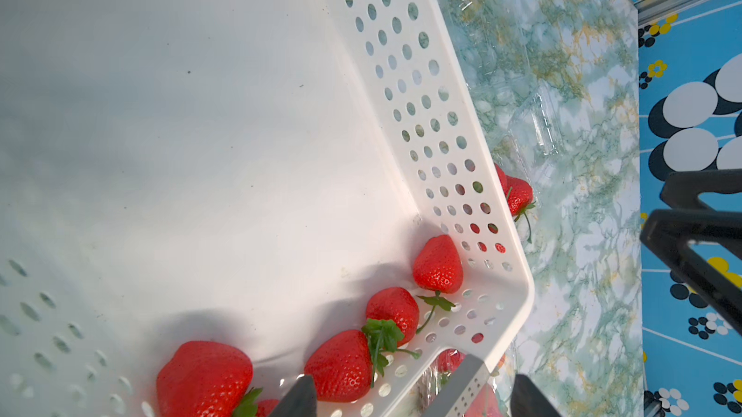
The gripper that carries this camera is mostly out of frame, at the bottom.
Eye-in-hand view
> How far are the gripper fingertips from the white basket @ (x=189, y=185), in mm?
156 mm.
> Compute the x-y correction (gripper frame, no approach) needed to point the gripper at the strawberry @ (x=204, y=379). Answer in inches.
4.0 in left, 2.0 in down.
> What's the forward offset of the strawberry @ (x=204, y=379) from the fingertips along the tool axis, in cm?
4.1 cm.
